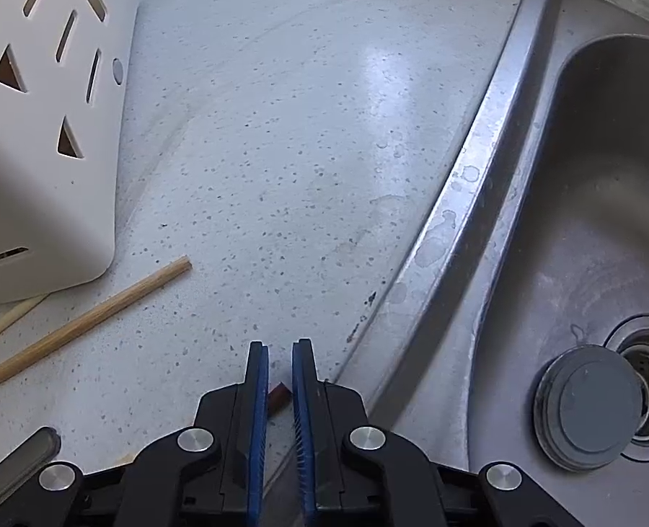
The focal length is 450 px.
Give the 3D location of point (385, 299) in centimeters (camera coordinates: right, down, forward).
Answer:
(1.8, 1.1, 13.3)

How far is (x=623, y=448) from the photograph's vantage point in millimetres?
225

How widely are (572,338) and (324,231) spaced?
22.9 cm

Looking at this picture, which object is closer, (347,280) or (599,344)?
(347,280)

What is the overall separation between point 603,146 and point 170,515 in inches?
13.02

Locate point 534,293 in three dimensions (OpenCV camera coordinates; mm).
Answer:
(148, 21, 286)

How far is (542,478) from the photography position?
23.8cm

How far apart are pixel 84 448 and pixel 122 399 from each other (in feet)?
0.08

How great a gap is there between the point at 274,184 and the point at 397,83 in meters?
0.07

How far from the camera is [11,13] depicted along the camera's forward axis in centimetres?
9.6

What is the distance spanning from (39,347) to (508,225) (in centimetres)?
18.3

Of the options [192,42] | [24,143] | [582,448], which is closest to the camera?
[24,143]

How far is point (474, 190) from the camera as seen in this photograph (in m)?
0.14

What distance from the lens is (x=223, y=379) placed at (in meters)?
0.13

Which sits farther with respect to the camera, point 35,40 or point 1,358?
point 1,358

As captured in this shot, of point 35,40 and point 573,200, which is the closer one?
point 35,40

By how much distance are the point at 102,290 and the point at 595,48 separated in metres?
0.28

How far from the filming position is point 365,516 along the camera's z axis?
70mm

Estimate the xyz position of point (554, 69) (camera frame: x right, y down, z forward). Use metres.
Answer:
(0.116, -0.093, 0.183)

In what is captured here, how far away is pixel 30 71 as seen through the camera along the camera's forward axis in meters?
0.11

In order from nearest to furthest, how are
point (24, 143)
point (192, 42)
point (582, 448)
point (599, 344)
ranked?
point (24, 143) → point (192, 42) → point (582, 448) → point (599, 344)

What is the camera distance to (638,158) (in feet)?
0.87

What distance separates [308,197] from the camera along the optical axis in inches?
6.19
